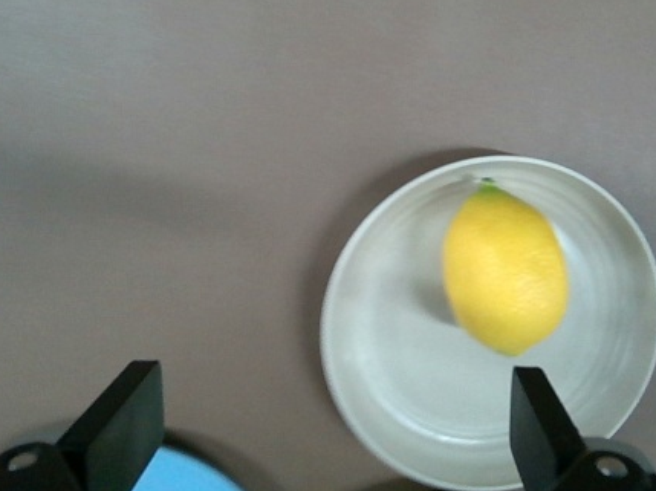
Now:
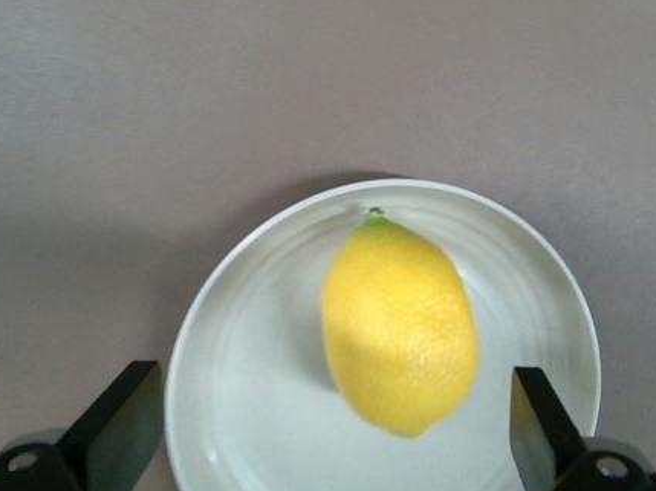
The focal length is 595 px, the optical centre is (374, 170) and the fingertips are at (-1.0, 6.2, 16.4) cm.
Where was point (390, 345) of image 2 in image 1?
[505, 283]
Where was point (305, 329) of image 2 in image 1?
[424, 272]
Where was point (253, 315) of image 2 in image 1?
[384, 260]
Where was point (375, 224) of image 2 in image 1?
[488, 190]
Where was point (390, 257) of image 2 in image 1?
[503, 217]
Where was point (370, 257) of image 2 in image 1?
[487, 216]
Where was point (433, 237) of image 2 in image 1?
[532, 203]
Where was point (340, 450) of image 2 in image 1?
[449, 367]
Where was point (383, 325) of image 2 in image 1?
[499, 267]
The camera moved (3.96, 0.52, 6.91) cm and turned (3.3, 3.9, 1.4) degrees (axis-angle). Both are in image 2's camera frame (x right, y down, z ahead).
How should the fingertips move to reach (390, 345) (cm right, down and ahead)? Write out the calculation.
Match in image 1: (505, 283)
Lens distortion: small
Corrected for the turn = (505, 283) rotated by (-3.3, -3.9, -1.4) degrees = (468, 314)
Disparity in x = 468 - 390 = 78 px
Pixels from centre = 468 - 374 = 94 px
Depth = (focal length * move right - pixels from centre * move ahead) / disparity = (595 * 3.96 - 94 * 6.91) / 78 = (2356.2 - 649.54) / 78 = 1706.66 / 78 = 21.9 cm
Right of the camera = (x - centre x) * depth / focal length = (390 - 374) * 21.9 / 595 = 0.6 cm
Down from the camera = (y - centre y) * depth / focal length = (345 - 170) * 21.9 / 595 = 6.4 cm
Offset = (right, down, depth) - fingertips = (0.6, 6.4, 21.9) - (-1.0, 6.2, 16.4) = (1.6, 0.2, 5.5) cm
Between the fingers? no
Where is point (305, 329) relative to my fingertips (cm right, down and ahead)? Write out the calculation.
Match in image 1: (424, 272)
Lens distortion: small
Corrected for the turn = (424, 272) rotated by (-3.3, -3.9, -1.4) degrees = (387, 306)
Disparity in x = 387 - 305 = 82 px
Pixels from centre = 387 - 374 = 13 px
Depth = (focal length * move right - pixels from centre * move ahead) / disparity = (595 * 3.96 - 13 * 6.91) / 82 = (2356.2 - 89.83) / 82 = 2266.37 / 82 = 27.6 cm
Right of the camera = (x - centre x) * depth / focal length = (305 - 374) * 27.6 / 595 = -3.2 cm
Down from the camera = (y - centre y) * depth / focal length = (329 - 170) * 27.6 / 595 = 7.4 cm
Offset = (right, down, depth) - fingertips = (-3.2, 7.4, 27.6) - (-1.0, 6.2, 16.4) = (-2.2, 1.2, 11.2) cm
Between the fingers? no
